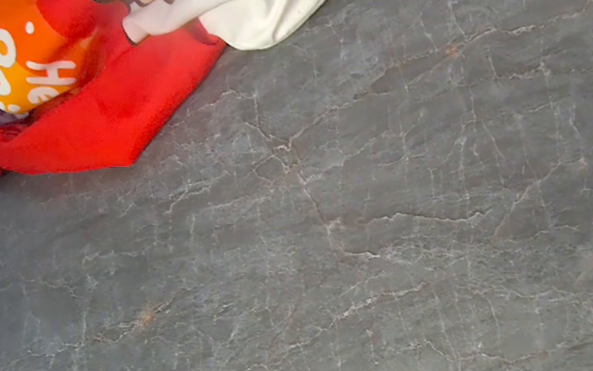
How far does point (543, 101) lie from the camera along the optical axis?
26.3 centimetres

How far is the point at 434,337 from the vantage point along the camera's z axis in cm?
26.0

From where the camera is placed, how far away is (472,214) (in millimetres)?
268

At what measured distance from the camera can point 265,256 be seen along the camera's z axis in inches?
13.71

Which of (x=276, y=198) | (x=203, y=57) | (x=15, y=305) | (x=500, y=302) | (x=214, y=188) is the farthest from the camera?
(x=15, y=305)

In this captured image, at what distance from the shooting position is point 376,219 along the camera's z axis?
0.305 m

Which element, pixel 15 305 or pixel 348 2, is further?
pixel 15 305

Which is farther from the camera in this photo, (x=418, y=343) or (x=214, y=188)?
(x=214, y=188)

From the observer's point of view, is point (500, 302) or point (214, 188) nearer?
point (500, 302)

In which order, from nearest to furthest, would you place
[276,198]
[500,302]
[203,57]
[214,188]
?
[500,302]
[276,198]
[214,188]
[203,57]

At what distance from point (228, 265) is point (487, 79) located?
0.202 m

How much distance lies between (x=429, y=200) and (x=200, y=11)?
219 millimetres

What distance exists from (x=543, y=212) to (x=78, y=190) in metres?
0.383

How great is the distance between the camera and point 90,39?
0.444 meters

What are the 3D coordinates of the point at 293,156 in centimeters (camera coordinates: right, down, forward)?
(0.2, -1.7, 36.1)

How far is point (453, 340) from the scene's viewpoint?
0.253m

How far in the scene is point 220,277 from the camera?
366mm

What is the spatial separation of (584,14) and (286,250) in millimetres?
220

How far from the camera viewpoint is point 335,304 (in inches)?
11.99

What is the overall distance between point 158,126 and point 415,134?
8.63 inches

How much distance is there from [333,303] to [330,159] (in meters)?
0.088

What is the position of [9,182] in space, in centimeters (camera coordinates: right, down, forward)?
(-24.2, 0.4, 55.3)

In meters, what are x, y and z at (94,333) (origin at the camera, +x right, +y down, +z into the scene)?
(-0.141, 0.105, 0.424)
